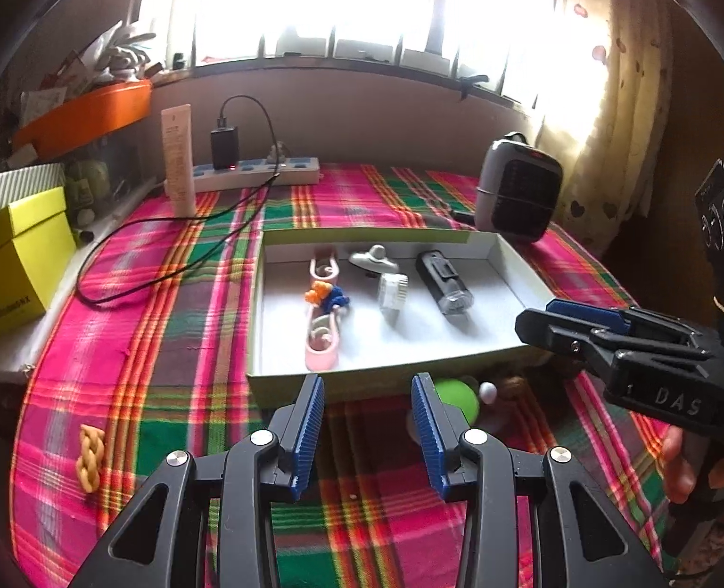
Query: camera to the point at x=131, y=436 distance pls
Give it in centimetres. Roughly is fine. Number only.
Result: 12
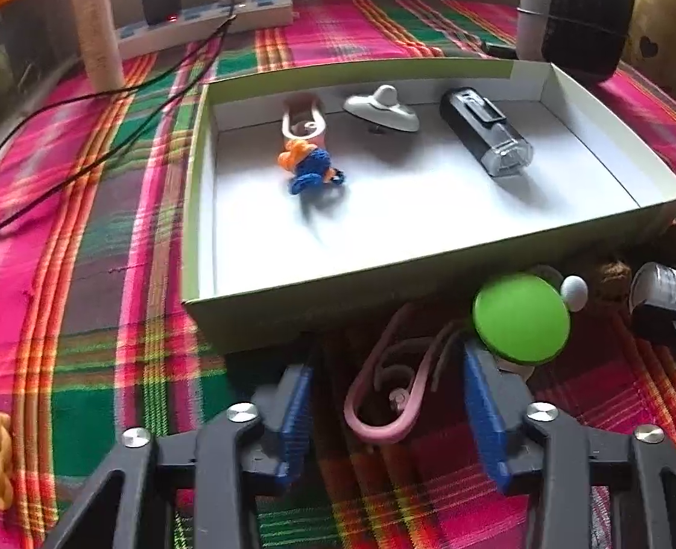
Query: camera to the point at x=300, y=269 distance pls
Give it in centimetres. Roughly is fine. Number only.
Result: 15
